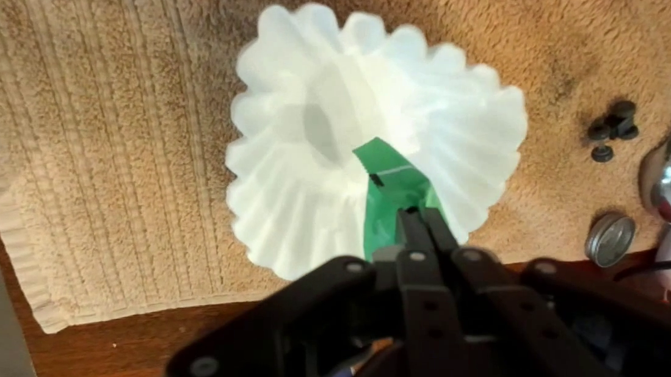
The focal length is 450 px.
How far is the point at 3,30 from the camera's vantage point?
0.662 feet

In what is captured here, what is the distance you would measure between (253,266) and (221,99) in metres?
0.109

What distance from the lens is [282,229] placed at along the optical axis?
0.234m

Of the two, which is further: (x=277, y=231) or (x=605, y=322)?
(x=277, y=231)

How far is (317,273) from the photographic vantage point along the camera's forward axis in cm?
11.7

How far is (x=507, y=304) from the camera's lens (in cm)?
9.8

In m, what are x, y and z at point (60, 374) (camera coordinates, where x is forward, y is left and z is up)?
(0.294, 0.181, -0.122)

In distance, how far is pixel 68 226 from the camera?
0.246 meters

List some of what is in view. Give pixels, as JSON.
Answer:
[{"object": "white cupcake holder", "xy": [282, 188]}, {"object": "green packet", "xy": [382, 213]}]

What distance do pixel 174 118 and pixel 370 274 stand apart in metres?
0.161

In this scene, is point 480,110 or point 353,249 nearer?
point 480,110

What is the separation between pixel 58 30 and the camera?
20.7 cm

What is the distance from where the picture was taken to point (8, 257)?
250 millimetres

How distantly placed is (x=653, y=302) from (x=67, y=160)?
0.826 ft

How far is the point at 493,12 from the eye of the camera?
0.250 meters

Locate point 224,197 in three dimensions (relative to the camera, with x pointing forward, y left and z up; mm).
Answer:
(262, 65, -5)

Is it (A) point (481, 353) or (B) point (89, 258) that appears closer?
(A) point (481, 353)

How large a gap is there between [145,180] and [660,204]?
1.177 feet
